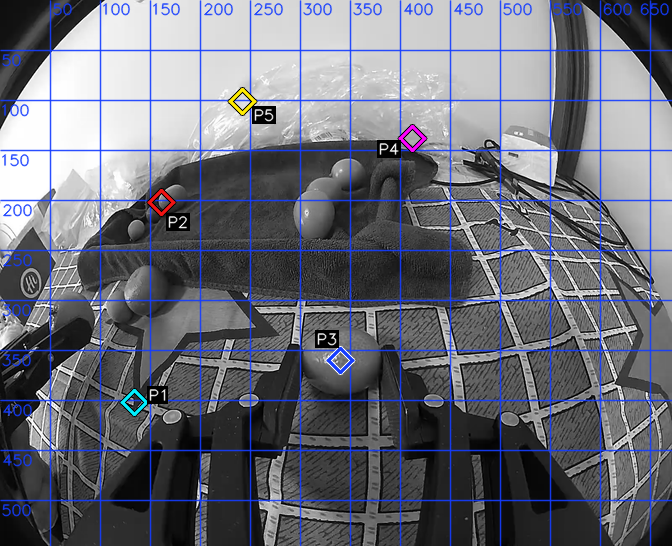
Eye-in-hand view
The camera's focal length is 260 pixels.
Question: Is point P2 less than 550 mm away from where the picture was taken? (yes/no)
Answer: Yes.

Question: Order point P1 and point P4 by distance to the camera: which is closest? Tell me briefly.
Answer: Point P1.

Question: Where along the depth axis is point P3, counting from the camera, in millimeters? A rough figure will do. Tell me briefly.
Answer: Maybe 101 mm.

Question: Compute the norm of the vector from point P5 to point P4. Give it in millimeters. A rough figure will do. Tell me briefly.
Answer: Around 282 mm.

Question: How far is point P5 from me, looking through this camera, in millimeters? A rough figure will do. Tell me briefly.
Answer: 325 mm.

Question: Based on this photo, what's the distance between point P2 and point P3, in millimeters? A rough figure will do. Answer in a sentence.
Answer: That's roughly 309 mm.

